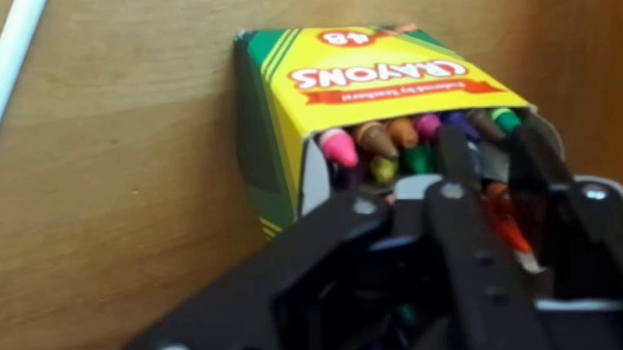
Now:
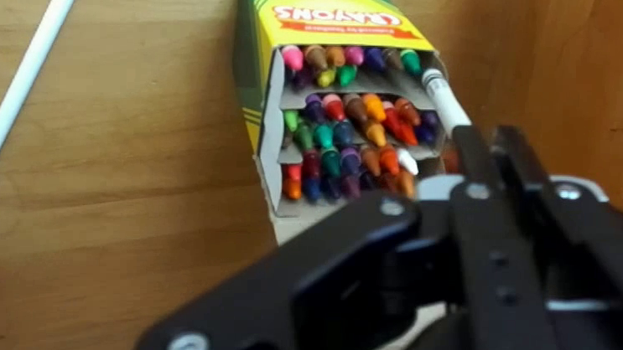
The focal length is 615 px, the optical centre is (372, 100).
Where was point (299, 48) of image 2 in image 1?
[347, 132]
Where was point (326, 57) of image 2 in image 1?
[391, 137]
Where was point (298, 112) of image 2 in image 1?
hidden
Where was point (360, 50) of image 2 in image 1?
[435, 120]
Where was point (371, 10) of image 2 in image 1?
[422, 58]
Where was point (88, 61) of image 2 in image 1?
[41, 176]
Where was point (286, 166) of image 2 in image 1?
hidden
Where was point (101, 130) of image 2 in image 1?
[70, 264]
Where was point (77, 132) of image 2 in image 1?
[38, 272]
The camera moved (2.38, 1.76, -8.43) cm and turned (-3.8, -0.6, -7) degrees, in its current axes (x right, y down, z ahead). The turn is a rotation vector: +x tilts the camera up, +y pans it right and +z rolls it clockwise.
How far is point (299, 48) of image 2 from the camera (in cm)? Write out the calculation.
Same point in image 1: (347, 132)
Lens distortion: small
Corrected for the turn = (347, 132) rotated by (3.8, 0.6, 7) degrees = (352, 88)
Disparity in x = 352 − 299 = 53 px
Pixels from centre = 352 − 372 = -20 px
Depth = (focal length × move right − pixels from centre × move ahead) / disparity = (615 × 2.38 − (-20) × (-8.43)) / 53 = (1463.7 − 168.6) / 53 = 1295.1 / 53 = 24.4 cm
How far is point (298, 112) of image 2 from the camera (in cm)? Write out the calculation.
Same point in image 1: hidden, so can't triangulate
Depth by eye ≈ 25.0 cm
